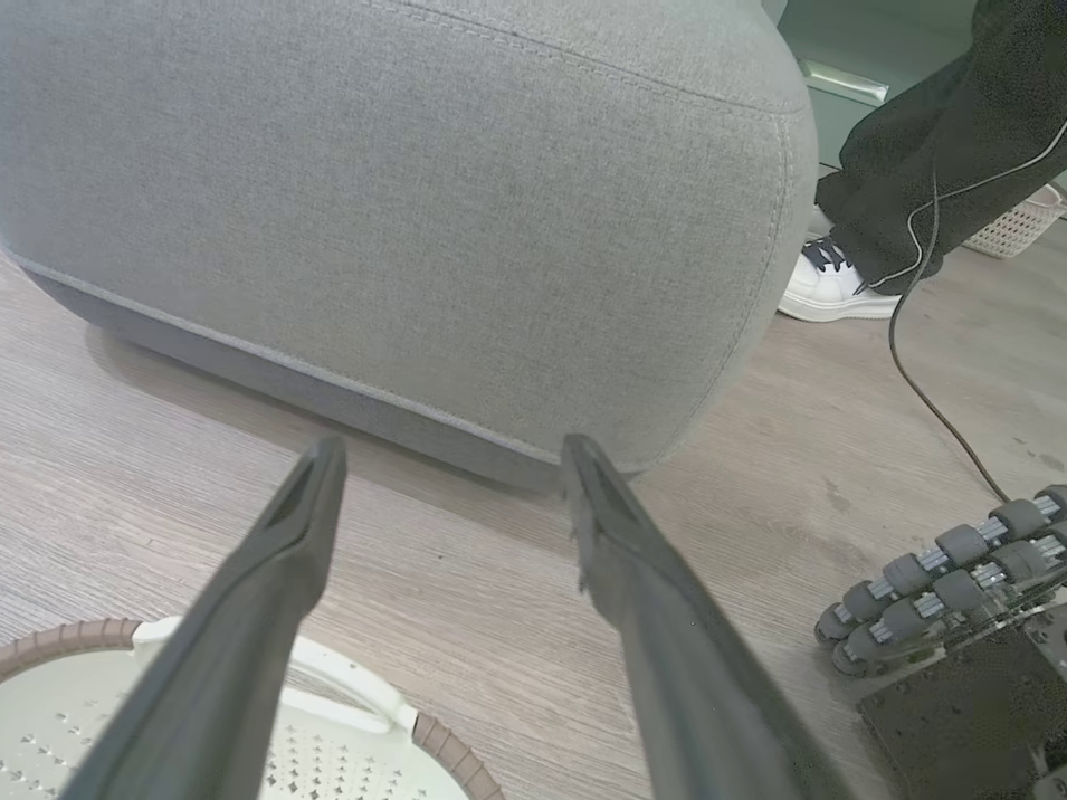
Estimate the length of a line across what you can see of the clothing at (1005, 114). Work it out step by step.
Physical size ≈ 18.0 cm
Edges: (960, 57), (1054, 177)
Apparent size = √((1054 − 960)² + (177 − 57)²) = 152 px
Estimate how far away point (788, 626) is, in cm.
43.3
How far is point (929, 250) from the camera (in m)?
0.731
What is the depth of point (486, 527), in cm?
44.8
